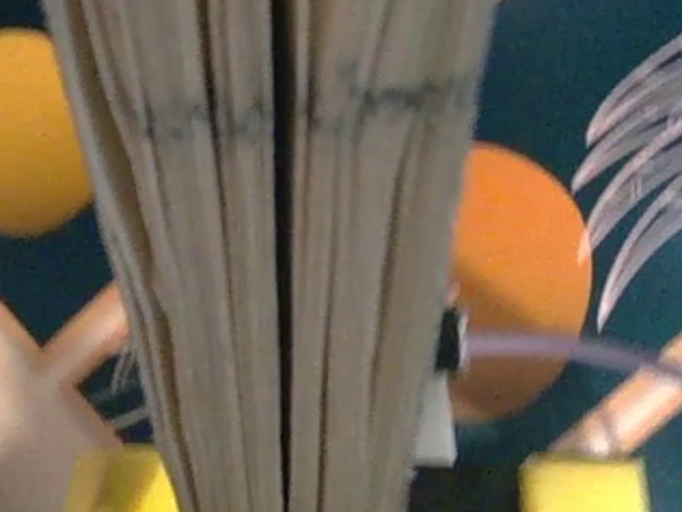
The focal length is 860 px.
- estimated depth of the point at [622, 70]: 71.0 cm
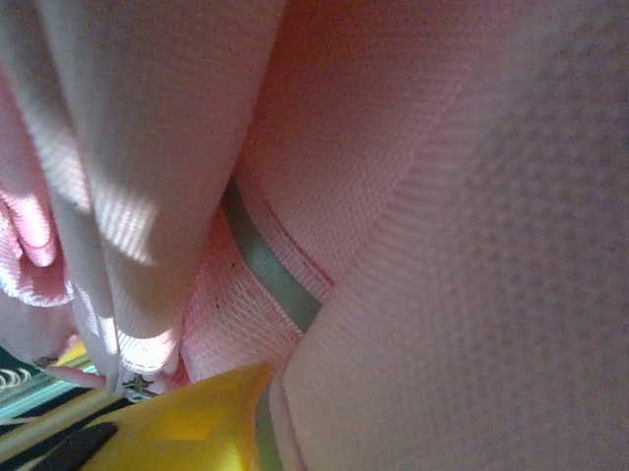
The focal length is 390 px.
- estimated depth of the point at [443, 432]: 5.3 cm
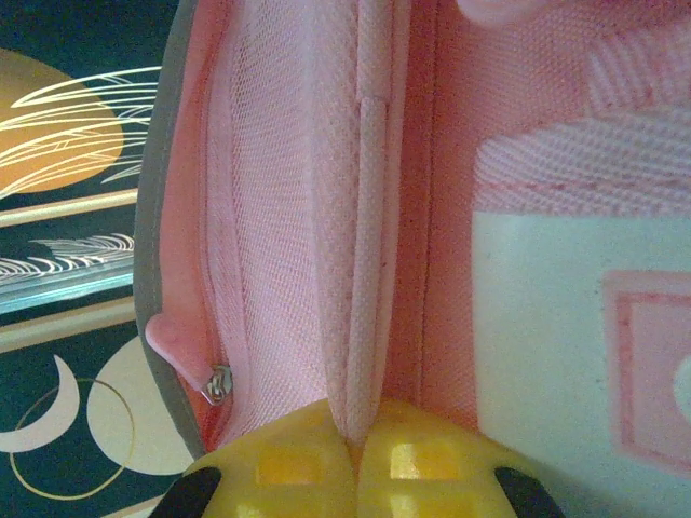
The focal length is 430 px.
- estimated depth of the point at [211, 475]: 6.1 cm
